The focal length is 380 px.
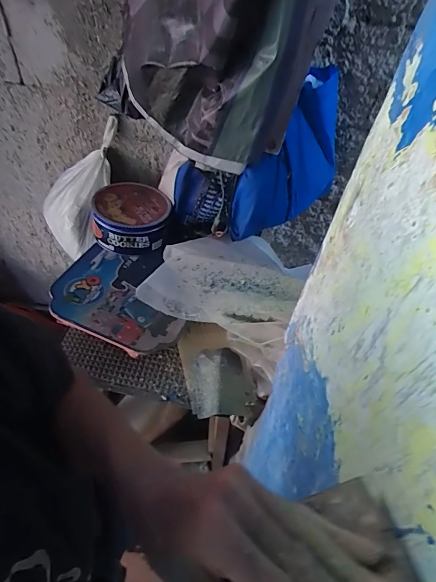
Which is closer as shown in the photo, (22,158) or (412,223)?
(412,223)

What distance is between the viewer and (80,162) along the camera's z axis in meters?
1.024

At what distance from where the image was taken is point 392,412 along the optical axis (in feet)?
0.776

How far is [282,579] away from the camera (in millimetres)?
181

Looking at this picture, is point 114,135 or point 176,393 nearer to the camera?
point 176,393

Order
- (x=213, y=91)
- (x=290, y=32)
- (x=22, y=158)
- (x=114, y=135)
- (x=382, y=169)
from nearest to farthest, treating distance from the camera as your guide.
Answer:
(x=382, y=169)
(x=290, y=32)
(x=213, y=91)
(x=114, y=135)
(x=22, y=158)

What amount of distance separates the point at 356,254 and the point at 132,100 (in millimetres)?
588

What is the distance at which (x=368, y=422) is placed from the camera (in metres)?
0.266

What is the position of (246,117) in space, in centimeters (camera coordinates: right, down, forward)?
(5.0, -30.2, 65.6)

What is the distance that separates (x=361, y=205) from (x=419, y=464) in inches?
8.53

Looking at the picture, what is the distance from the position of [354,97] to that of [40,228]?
1042mm

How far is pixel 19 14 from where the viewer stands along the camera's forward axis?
0.805 meters

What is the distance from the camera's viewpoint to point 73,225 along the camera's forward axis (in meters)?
1.002

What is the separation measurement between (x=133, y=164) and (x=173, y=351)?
53.6 cm

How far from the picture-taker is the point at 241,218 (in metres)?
0.869

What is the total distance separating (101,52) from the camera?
0.835 meters

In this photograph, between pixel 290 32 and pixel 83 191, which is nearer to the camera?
pixel 290 32

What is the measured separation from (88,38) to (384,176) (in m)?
0.814

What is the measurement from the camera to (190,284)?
27.23 inches

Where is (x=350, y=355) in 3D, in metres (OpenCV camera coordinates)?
(0.110, 0.053, 0.320)

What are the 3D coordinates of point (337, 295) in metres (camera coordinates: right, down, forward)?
(0.117, 0.004, 0.376)

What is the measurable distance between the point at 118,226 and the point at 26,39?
1.546 ft

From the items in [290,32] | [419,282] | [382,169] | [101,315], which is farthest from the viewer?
[101,315]
